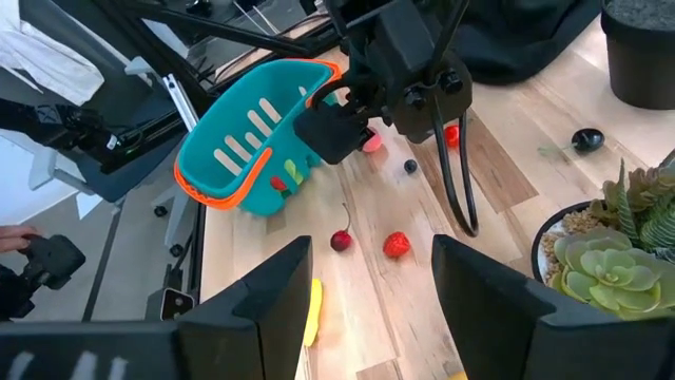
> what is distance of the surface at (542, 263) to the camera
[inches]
I'd say 9.3 in.
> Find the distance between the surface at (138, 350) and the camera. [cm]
I'd say 3.6 cm.
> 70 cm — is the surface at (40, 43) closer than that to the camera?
No.
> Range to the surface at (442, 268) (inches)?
About 3.8 in from the camera.
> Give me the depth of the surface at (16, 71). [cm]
137.6 cm from the camera.
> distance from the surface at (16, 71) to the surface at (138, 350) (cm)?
194.3 cm
